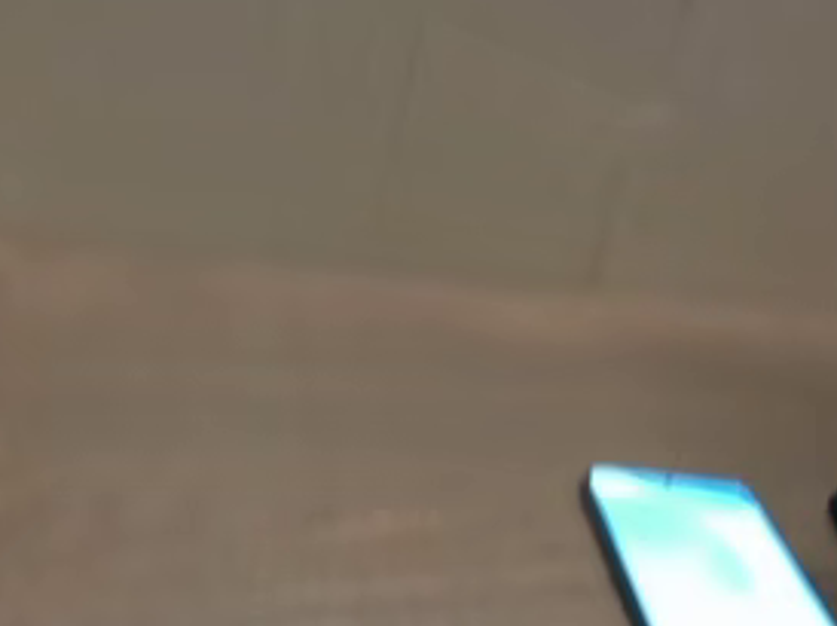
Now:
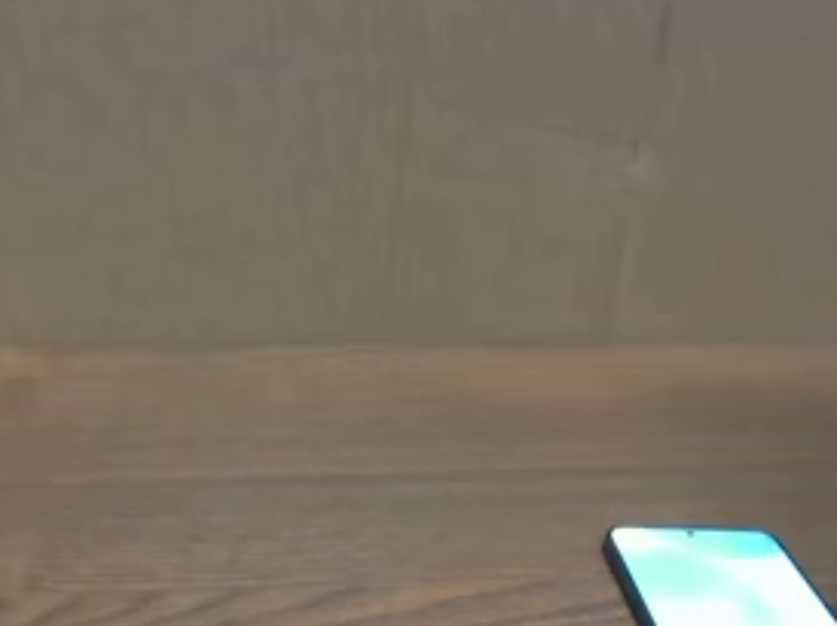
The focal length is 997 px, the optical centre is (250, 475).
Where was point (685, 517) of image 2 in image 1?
[663, 466]
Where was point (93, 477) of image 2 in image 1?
[64, 377]
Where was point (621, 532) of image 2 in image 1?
[600, 477]
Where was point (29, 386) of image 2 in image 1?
[2, 278]
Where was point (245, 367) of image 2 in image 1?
[228, 280]
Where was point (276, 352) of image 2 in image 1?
[261, 267]
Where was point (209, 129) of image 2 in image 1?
[212, 24]
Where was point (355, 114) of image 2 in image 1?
[366, 23]
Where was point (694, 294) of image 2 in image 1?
[688, 248]
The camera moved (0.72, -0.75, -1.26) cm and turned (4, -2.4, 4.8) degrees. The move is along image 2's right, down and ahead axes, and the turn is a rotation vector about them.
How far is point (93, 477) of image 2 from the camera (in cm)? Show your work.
Match in image 1: (64, 377)
Lens distortion: small
Corrected for the turn = (64, 377) rotated by (-4, 2.4, -4.8) degrees = (103, 461)
Shift in y = 461 - 477 = -16 px
Pixels from centre = 461 - 475 = -14 px
Depth = (focal length * move down - pixels from centre * move ahead) / shift = (997 * (-0.75) - (-14) * (-1.26)) / (-16) = (-747.75 - 17.64) / (-16) = -765.39 / (-16) = 47.8 cm
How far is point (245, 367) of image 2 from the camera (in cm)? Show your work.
Match in image 1: (228, 280)
Lens distortion: small
Corrected for the turn = (228, 280) rotated by (-4, 2.4, -4.8) degrees = (257, 352)
Shift in y = 352 - 367 = -15 px
Pixels from centre = 352 - 475 = -123 px
Depth = (focal length * move down - pixels from centre * move ahead) / shift = (997 * (-0.75) - (-123) * (-1.26)) / (-15) = (-747.75 - 154.98) / (-15) = -902.73 / (-15) = 60.2 cm
